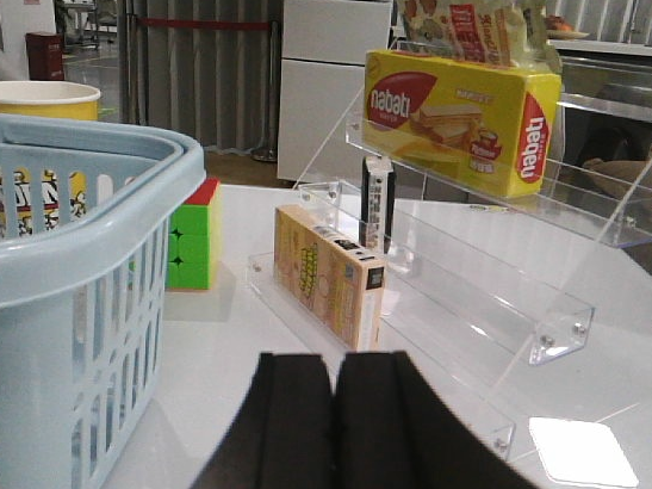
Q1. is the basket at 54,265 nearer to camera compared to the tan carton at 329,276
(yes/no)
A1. yes

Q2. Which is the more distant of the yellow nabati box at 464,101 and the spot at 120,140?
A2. yellow nabati box at 464,101

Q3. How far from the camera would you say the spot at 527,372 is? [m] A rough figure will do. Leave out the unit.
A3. 0.49

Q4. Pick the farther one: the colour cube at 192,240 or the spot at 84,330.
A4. colour cube at 192,240

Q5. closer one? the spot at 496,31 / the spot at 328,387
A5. spot at 328,387

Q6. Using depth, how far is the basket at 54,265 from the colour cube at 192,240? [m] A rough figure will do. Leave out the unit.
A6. 0.35

